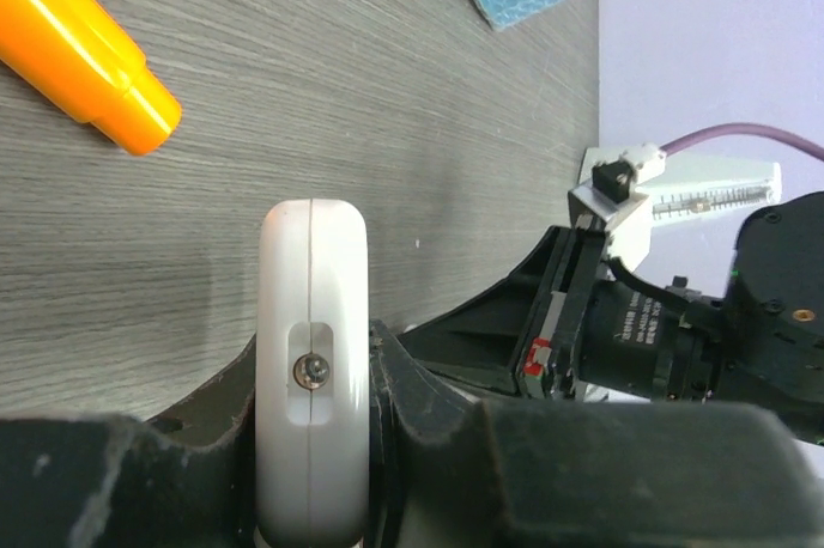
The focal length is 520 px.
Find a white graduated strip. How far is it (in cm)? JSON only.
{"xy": [722, 196], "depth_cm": 58.1}
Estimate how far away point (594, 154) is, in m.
0.672
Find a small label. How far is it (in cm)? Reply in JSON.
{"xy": [630, 328], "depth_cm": 24.8}
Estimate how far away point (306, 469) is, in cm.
7.8
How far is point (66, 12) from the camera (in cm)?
14.3
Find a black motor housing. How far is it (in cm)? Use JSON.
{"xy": [671, 347], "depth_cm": 23.6}
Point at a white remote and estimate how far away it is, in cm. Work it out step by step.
Location: (313, 285)
Endpoints: (255, 373), (369, 373)
Apparent size = 369 - 255 = 114 px
True size ≈ 1.8 cm
Depth = focal length * true size / apparent size = 520 * 1.8 / 114 = 8.2 cm
